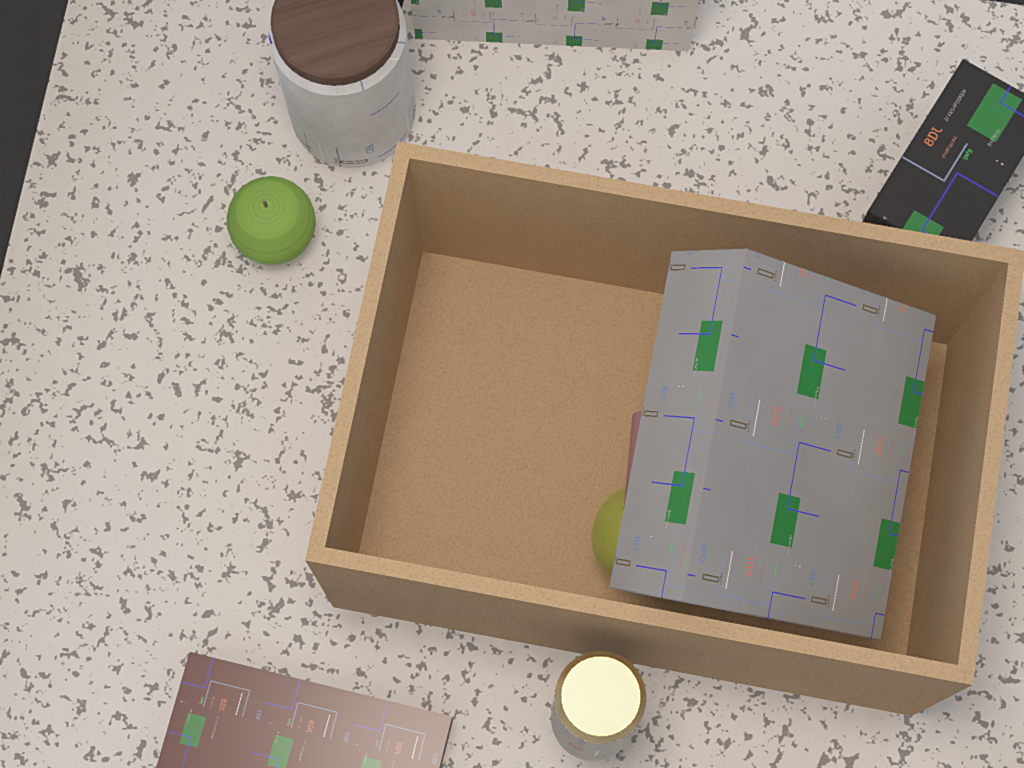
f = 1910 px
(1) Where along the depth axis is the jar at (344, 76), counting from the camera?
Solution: About 1188 mm.
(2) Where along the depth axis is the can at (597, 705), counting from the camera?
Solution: About 1094 mm.
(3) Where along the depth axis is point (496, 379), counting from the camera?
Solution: About 1283 mm.
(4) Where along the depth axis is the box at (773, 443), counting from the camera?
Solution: About 1080 mm.
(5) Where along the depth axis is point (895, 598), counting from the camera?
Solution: About 1242 mm.
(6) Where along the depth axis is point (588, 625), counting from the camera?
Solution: About 1115 mm.
